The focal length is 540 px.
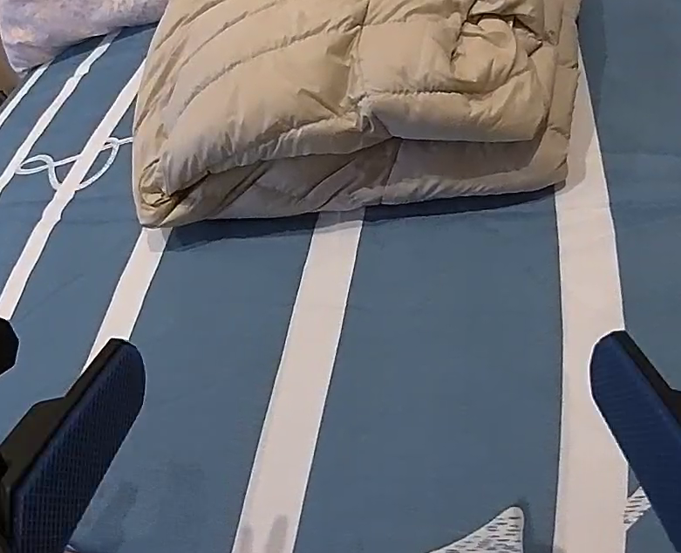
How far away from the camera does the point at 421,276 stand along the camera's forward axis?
26.0cm

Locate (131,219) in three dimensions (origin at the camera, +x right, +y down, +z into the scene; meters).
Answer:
(-0.148, -0.036, 0.361)

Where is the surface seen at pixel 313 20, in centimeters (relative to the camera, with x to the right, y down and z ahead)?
(-1.5, -13.3, 26.0)

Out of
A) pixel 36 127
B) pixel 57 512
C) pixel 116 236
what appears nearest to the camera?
pixel 57 512

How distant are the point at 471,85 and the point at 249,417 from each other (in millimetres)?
187

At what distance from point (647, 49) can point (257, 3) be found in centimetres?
25.6

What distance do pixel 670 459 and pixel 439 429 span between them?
146 mm

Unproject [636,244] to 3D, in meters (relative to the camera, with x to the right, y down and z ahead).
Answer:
(0.139, -0.011, 0.227)

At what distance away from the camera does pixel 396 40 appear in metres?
0.243

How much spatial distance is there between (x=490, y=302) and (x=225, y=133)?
15.2 cm

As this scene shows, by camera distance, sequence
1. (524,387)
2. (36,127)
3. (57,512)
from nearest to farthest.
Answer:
(57,512) → (524,387) → (36,127)

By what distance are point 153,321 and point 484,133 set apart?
0.685 ft

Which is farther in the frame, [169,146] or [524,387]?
[169,146]

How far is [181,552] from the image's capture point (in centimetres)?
21.9

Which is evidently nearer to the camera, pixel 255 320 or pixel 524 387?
pixel 524 387

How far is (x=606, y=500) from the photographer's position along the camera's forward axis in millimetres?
176

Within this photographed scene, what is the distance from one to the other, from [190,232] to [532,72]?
0.223 m

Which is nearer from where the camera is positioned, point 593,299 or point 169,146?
point 593,299

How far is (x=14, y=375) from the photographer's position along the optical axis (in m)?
0.316

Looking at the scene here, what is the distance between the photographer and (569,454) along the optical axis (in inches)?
7.54

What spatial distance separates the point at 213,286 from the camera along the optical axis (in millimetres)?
301

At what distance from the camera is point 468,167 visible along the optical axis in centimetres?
25.8

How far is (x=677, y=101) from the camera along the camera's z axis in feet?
0.855
